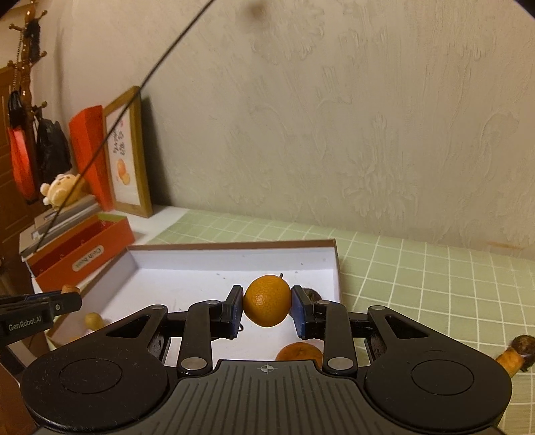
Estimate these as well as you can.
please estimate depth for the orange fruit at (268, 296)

approximately 12.8 centimeters

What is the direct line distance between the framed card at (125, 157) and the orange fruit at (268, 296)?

approximately 63.8 centimeters

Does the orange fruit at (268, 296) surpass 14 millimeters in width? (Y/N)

Y

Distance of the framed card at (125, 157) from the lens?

approximately 57.7 centimeters

